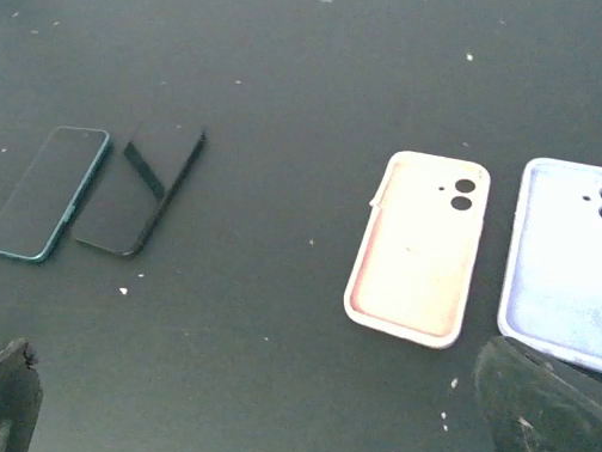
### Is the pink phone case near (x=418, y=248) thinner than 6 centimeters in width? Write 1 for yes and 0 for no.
0

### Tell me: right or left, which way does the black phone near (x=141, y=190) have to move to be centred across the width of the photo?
Right

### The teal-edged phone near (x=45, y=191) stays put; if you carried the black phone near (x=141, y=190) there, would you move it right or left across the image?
Left

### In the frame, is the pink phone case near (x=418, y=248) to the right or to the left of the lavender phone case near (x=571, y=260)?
Left

